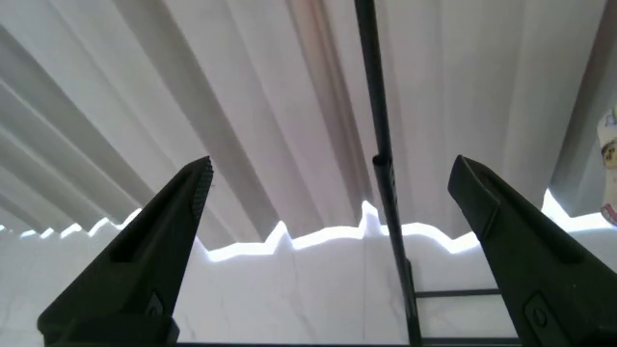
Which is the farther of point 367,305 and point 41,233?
point 41,233

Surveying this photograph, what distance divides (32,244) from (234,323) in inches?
50.00

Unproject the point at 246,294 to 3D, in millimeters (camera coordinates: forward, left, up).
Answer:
(1131, 213, -428)

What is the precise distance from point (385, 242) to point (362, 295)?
0.690 ft

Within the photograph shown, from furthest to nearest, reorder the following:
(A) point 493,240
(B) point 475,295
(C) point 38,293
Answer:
(C) point 38,293 > (B) point 475,295 > (A) point 493,240

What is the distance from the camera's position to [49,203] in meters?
1.393

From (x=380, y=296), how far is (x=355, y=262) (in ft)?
0.472

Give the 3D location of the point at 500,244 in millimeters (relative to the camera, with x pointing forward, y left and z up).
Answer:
(160, -100, -35)

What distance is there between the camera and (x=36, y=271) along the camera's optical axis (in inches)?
57.95

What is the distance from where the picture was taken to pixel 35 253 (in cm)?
154.2

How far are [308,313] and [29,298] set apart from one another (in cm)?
129.5

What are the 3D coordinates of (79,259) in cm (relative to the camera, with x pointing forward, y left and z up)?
(144.8, 105.1, -39.0)

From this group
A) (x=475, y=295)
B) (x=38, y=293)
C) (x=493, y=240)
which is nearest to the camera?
(x=493, y=240)

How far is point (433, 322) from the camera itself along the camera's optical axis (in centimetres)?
93.6

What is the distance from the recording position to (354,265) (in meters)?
1.108

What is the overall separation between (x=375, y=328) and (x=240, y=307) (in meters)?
0.467

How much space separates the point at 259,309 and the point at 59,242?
1166 millimetres

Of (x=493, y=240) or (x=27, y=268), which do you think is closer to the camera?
(x=493, y=240)

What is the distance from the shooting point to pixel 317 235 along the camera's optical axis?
3.990 feet

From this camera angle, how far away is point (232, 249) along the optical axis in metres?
1.256

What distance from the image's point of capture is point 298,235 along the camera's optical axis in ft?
3.968

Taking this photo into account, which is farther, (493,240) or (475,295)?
(475,295)

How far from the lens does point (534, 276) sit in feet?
0.436
